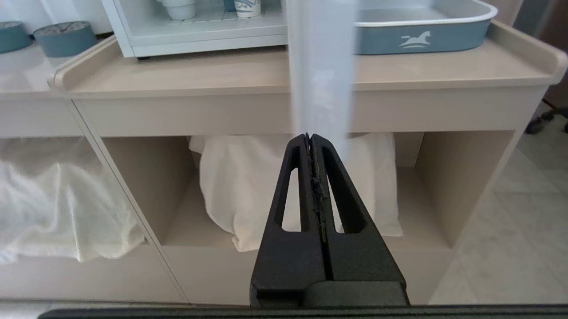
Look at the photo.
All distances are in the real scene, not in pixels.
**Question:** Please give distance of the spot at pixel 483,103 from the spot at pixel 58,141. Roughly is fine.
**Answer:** About 1102 millimeters.

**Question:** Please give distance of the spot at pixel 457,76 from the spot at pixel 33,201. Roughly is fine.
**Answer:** About 1131 millimeters.

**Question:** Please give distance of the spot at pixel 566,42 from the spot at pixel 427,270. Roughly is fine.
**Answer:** About 1908 millimeters.

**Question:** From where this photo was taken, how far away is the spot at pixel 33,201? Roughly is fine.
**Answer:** About 849 millimeters.

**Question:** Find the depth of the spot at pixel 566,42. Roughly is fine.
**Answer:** About 1739 millimeters.

